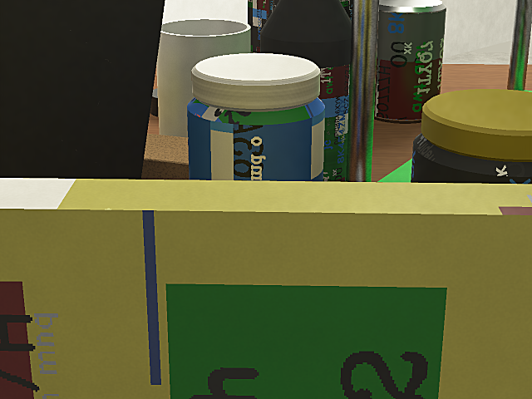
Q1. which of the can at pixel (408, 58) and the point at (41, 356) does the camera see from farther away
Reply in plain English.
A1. It's the can at pixel (408, 58).

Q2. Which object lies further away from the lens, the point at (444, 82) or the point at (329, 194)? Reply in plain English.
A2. The point at (444, 82) is further.

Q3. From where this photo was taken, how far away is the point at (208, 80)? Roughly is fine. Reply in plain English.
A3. The point at (208, 80) sits about 44 centimeters away.

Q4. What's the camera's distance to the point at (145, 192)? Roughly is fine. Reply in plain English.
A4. It's roughly 22 centimeters from the lens.

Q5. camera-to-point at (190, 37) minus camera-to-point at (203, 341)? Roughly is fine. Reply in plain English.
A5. The point at (190, 37) is farther by 52 centimeters.

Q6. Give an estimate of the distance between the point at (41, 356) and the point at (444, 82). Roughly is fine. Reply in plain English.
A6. The distance is about 87 centimeters.

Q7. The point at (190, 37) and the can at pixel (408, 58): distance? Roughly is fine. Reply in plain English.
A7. Roughly 22 centimeters.

